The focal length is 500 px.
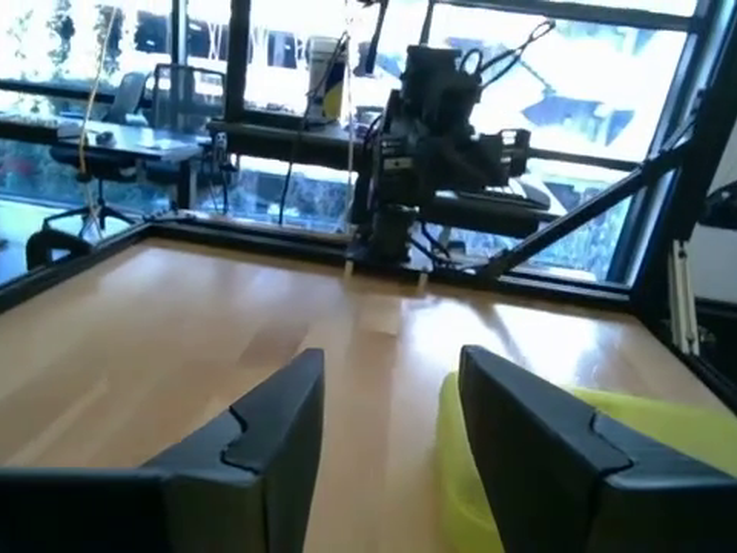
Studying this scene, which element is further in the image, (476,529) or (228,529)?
(476,529)

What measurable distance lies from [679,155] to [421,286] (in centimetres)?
35.7

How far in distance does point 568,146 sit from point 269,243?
8.158 ft

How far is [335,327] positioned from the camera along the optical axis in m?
0.549

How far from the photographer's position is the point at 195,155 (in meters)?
2.242

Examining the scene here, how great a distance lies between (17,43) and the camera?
299.5 cm

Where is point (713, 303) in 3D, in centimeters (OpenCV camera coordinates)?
(47.5, 3.8, 71.7)

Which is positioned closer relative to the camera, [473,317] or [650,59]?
[473,317]

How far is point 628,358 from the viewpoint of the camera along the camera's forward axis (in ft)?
1.932

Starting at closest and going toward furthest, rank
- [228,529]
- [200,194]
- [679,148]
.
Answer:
1. [228,529]
2. [679,148]
3. [200,194]

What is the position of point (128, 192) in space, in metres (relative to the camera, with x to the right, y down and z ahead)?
(-1.499, -0.521, 2.993)

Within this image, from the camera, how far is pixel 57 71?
3.048 meters

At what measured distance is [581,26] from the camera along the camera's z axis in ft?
8.559

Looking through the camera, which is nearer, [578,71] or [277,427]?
[277,427]

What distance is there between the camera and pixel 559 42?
2.640 meters

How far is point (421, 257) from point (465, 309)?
0.125m

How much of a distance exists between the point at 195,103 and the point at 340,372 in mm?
3045

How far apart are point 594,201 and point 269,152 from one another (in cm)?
67.6

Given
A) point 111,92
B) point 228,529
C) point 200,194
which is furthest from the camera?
point 111,92

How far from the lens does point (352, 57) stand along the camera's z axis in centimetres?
117.1

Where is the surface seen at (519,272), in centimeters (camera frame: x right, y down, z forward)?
(22.0, -0.5, 74.7)

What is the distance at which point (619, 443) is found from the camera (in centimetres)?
6.5

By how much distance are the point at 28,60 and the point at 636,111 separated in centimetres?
363.4
